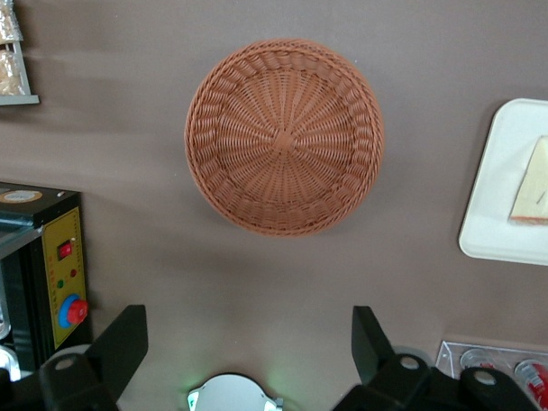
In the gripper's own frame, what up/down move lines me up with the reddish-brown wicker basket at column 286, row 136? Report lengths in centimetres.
8.5 centimetres up
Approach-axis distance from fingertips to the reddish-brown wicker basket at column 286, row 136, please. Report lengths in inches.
16.2 inches
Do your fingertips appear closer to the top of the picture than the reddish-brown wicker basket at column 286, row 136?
no
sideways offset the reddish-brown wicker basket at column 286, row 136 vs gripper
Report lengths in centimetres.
2.7 centimetres right
